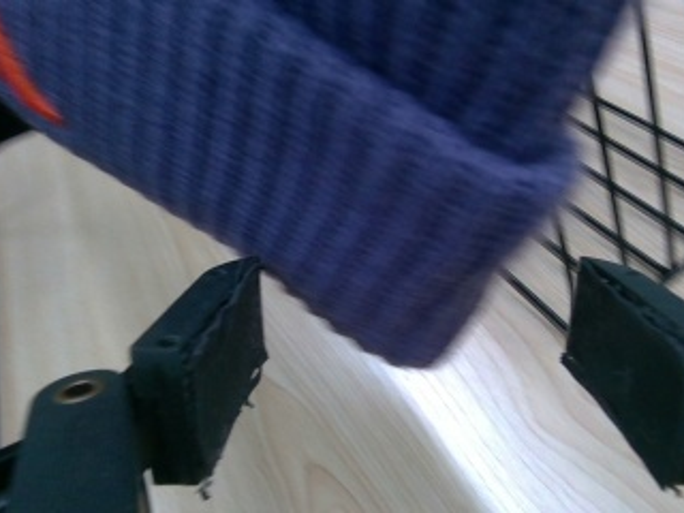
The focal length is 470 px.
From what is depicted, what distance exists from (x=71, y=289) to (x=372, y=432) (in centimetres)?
22.3

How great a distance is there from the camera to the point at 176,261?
1.021ft

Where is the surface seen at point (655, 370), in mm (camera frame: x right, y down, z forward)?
(50, 18, 71)

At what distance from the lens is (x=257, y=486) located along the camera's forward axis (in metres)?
0.210

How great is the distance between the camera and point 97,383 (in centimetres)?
6.8

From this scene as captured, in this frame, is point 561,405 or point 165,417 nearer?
point 165,417

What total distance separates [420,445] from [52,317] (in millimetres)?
239

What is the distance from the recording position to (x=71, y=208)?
1.217ft

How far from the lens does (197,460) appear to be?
7.0 cm

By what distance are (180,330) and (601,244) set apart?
0.247m

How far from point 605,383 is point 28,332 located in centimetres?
32.1

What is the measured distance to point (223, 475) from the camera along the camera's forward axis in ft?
0.712

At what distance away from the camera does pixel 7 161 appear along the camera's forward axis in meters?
0.432

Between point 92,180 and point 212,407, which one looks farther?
point 92,180

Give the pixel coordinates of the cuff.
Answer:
[353,137]

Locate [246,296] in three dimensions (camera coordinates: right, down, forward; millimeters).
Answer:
(-18, 7, 89)

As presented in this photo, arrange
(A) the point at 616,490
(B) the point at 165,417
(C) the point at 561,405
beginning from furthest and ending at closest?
1. (C) the point at 561,405
2. (A) the point at 616,490
3. (B) the point at 165,417

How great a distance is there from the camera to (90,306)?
30.1 centimetres
